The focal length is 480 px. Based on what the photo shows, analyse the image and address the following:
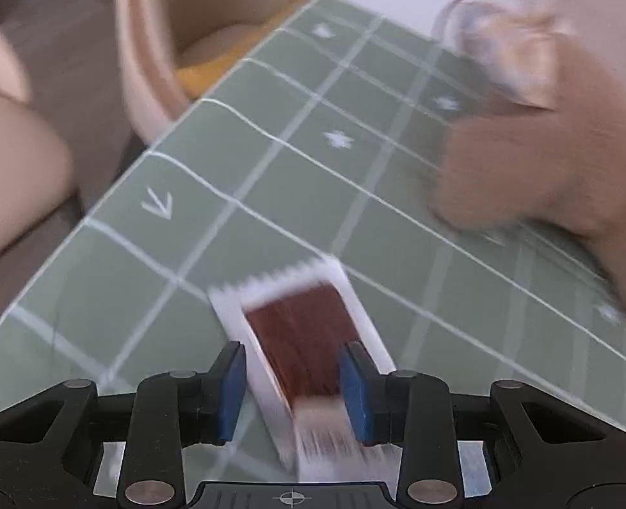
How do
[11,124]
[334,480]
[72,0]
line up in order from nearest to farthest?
[334,480], [11,124], [72,0]

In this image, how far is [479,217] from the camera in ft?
0.792

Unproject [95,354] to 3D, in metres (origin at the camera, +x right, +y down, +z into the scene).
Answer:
(-0.080, 0.037, 0.161)

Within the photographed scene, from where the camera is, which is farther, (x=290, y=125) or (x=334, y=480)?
(x=290, y=125)

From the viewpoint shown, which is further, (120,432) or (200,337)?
(200,337)

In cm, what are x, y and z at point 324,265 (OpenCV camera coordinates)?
(0.5, 0.5, 21.5)

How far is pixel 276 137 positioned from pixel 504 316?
0.499ft

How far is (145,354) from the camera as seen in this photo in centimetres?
16.8

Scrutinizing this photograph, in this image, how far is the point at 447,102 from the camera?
0.316 metres

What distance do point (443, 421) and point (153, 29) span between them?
605 mm

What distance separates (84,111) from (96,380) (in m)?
1.246

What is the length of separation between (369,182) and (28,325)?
7.01 inches

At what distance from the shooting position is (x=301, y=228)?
0.724ft

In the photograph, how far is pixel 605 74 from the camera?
8.80 inches

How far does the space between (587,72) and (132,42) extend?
1.876 feet

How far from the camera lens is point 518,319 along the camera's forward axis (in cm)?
23.7

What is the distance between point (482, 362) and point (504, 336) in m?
0.023

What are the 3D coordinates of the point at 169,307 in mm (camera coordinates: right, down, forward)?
(-56, 21, 181)

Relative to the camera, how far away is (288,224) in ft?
0.721

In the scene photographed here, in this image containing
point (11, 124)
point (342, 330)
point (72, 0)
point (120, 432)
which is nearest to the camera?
point (120, 432)

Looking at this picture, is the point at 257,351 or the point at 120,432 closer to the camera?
the point at 120,432

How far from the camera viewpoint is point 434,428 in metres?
0.081

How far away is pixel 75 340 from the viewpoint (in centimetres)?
16.1
